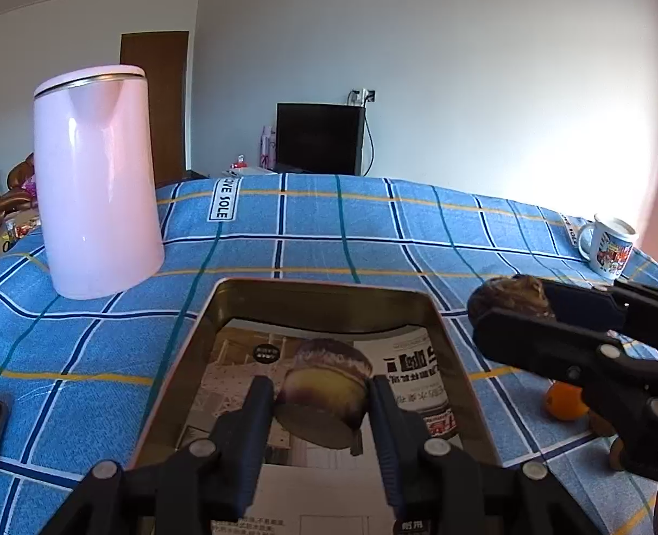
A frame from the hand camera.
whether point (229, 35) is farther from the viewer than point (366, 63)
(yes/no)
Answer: yes
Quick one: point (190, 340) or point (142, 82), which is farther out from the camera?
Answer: point (142, 82)
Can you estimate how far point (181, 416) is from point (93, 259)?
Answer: about 194 mm
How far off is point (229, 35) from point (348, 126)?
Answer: about 2217 mm
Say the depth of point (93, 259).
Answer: about 253 mm
